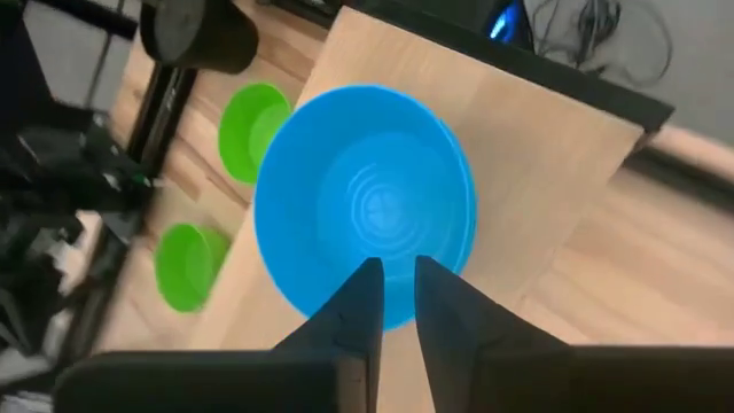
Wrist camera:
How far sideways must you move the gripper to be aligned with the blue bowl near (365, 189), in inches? left 0.4 in
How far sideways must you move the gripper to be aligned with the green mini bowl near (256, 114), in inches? left 5.7 in
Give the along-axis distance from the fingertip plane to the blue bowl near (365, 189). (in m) 0.119 m
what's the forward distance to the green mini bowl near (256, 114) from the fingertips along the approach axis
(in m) 0.376 m
